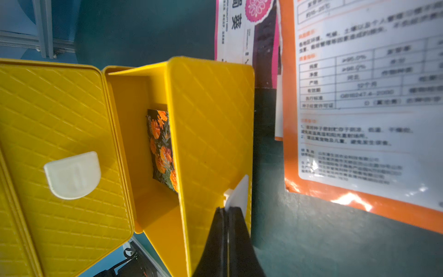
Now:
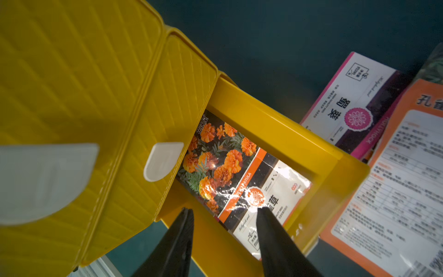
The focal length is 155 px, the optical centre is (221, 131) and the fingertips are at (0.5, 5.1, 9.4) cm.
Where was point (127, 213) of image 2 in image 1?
[76, 235]
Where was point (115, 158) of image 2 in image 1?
[4, 191]
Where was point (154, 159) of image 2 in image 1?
[56, 177]
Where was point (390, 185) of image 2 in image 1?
[329, 54]
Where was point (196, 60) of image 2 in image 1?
[46, 72]
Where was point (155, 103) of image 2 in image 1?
[20, 130]
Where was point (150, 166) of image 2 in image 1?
[56, 184]
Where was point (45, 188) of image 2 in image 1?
out of view
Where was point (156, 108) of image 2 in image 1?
[27, 133]
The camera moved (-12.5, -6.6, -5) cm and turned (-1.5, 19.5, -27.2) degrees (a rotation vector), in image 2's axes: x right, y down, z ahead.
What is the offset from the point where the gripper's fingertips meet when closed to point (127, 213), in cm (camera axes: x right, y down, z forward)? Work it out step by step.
Match in image 1: (76, 235)
Lens distortion: small
Without the rotation = (76, 235) rotated by (1.5, -19.5, 27.2) degrees = (-140, 151)
Disparity in x = -140 − 127 = -267 px
Pixels from centre = -140 − 221 = -361 px
Depth = (focal length × move right − pixels from centre × move ahead) / disparity = (155 × (-12.5) − (-361) × (-5)) / (-267) = (-1937.5 − 1805) / (-267) = -3742.5 / (-267) = 14.0 cm
Right of the camera ≈ -8.5 cm
Down from the camera ≈ 6.9 cm
From the fingertips = (right, down, depth) − fingertips = (-8.5, 6.9, 14.0) − (0.5, 5.1, 9.4) = (-9.0, 1.8, 4.6) cm
Between the fingers? no
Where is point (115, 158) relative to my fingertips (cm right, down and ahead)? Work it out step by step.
Match in image 1: (4, 191)
Lens distortion: small
Without the rotation = (4, 191) rotated by (1.5, -19.5, 27.2) degrees = (-333, 4)
Disparity in x = -333 − 115 = -448 px
Pixels from centre = -333 − 221 = -554 px
Depth = (focal length × move right − pixels from centre × move ahead) / disparity = (155 × (-12.5) − (-554) × (-5)) / (-448) = (-1937.5 − 2770) / (-448) = -4707.5 / (-448) = 10.5 cm
Right of the camera = (x − centre x) × depth / focal length = (115 − 221) × 10.5 / 155 = -7.2 cm
Down from the camera = (y − centre y) × depth / focal length = (158 − 131) × 10.5 / 155 = 1.8 cm
From the fingertips = (right, down, depth) − fingertips = (-7.2, 1.8, 10.5) − (0.5, 5.1, 9.4) = (-7.7, -3.3, 1.1) cm
Between the fingers? no
